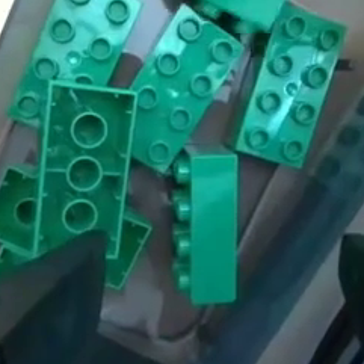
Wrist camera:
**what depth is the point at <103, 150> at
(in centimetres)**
Depth: 17.9 centimetres.

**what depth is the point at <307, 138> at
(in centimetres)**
Depth: 21.1 centimetres.

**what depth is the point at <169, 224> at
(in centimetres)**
Depth: 23.4 centimetres.

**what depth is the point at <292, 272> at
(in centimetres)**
Depth: 23.2 centimetres.

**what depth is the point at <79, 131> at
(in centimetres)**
Depth: 17.6 centimetres.

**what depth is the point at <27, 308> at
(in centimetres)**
Depth: 6.8 centimetres.

